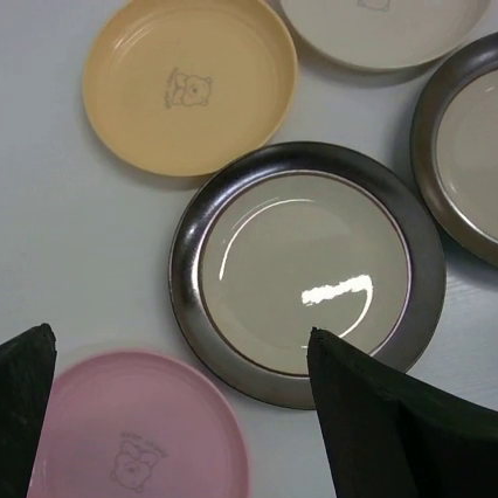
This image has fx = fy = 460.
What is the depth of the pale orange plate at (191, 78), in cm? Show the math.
Actual span ~ 20.1 cm
Edge pixels: (83, 88), (295, 88)
Span in pixels = 295 - 83 = 212 px
Distance from the camera = focal length * actual span / span in pixels = 460 * 20.1 / 212 = 43.6 cm
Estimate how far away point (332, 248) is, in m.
0.406
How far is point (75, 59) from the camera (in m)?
0.464
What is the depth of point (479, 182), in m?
0.402
